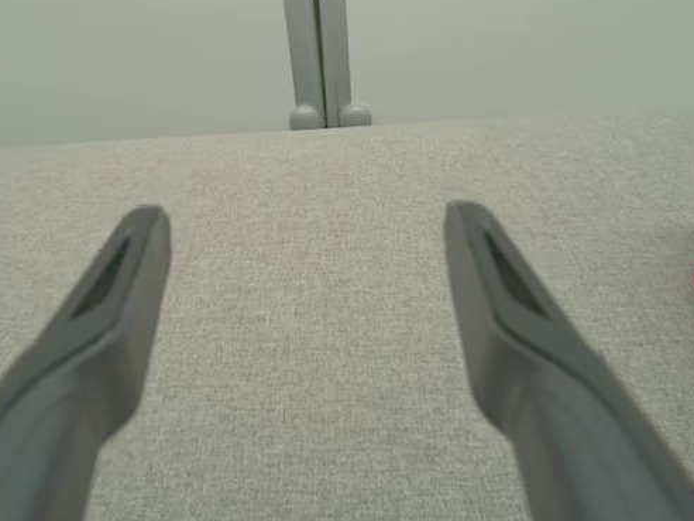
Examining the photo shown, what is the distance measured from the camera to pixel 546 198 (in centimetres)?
42.8

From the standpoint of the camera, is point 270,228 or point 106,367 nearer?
point 106,367

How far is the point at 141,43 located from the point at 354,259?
0.595 meters

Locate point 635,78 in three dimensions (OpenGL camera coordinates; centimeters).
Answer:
(35.1, 22.2, -86.0)

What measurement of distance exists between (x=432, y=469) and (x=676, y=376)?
4.48 inches

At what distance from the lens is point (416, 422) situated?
299 mm

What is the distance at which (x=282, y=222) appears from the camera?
0.418 m

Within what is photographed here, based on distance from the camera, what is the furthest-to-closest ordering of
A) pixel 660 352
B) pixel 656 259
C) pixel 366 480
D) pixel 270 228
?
pixel 270 228
pixel 656 259
pixel 660 352
pixel 366 480

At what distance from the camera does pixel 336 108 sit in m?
0.894

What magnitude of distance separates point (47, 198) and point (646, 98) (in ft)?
2.376

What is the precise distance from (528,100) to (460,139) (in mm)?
418

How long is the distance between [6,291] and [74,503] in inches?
13.55

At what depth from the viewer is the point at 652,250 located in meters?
0.382

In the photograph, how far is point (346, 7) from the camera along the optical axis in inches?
32.00

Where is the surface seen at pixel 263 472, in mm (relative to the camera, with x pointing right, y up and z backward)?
(-33, -82, -284)

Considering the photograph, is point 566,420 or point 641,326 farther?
point 641,326

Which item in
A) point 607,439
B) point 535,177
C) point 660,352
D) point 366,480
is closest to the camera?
point 607,439

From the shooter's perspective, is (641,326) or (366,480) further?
(641,326)

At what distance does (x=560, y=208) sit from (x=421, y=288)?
4.45 inches

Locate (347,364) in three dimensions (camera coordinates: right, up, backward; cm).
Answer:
(0.0, -4.6, -32.3)

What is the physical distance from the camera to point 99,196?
1.511ft

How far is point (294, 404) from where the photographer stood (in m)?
0.308

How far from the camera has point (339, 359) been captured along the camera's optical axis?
0.326 m
